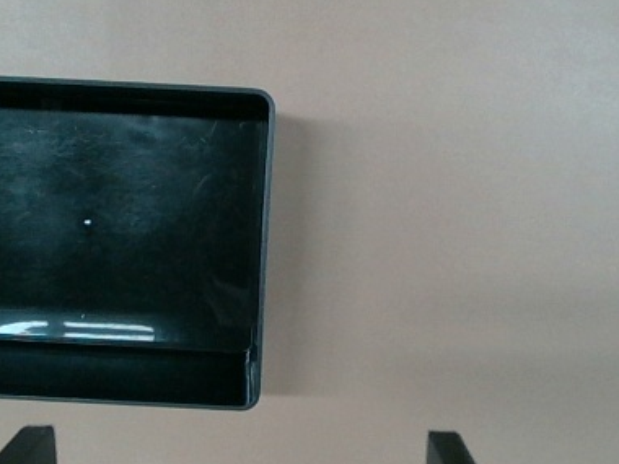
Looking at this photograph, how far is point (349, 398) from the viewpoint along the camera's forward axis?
23.21 inches

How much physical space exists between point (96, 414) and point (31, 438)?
1.570 feet

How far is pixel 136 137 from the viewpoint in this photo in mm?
537

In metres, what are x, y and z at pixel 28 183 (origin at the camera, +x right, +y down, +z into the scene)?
(-0.244, -0.042, 0.537)

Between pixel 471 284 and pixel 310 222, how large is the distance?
0.517 ft

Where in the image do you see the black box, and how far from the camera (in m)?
(56, 378), 0.492 m

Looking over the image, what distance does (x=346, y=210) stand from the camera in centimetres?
56.4

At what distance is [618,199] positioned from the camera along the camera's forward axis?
57.3cm

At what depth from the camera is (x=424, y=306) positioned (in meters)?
0.580

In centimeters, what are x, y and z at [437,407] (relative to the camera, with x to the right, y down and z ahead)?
(11.9, 16.4, 59.5)

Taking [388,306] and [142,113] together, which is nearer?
[142,113]

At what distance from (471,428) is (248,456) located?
0.211 meters

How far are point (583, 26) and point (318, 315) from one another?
34.5 centimetres

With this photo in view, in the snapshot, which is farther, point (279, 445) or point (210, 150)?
point (279, 445)

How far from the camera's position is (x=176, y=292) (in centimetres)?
55.8

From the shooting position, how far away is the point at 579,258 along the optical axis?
580mm

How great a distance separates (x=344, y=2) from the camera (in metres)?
0.537
